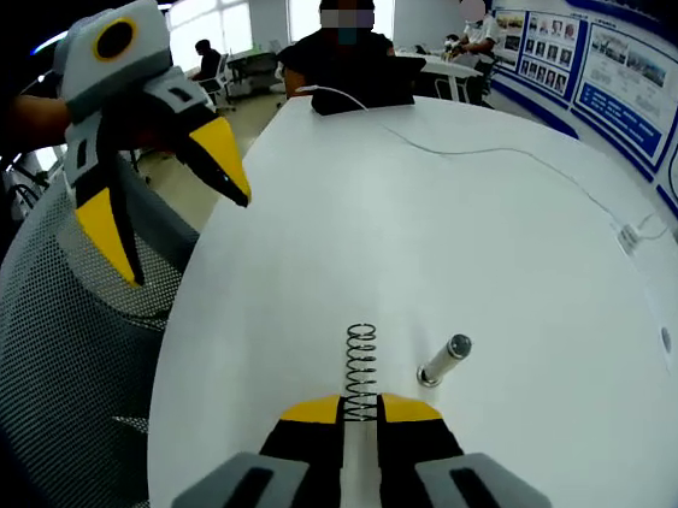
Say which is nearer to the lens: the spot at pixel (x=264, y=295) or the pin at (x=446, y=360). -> The pin at (x=446, y=360)
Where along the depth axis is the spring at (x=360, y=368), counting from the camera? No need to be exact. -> Approx. 15 centimeters
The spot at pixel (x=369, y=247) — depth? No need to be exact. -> Approx. 21 centimeters
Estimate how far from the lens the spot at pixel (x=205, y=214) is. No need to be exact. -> Approx. 155 centimeters
